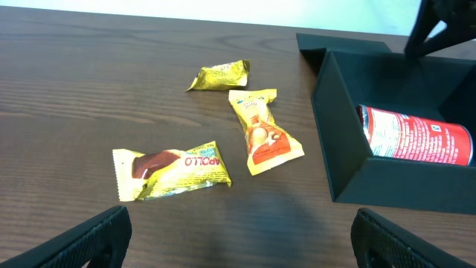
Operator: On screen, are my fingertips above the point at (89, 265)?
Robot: Yes
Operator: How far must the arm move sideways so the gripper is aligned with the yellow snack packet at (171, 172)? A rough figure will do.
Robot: 7cm left
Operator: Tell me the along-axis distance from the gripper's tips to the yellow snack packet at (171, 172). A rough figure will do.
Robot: Roughly 13cm
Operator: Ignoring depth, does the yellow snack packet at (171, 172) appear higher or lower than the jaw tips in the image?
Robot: Higher
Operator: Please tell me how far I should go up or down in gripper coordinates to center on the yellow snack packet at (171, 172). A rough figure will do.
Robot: 7cm down
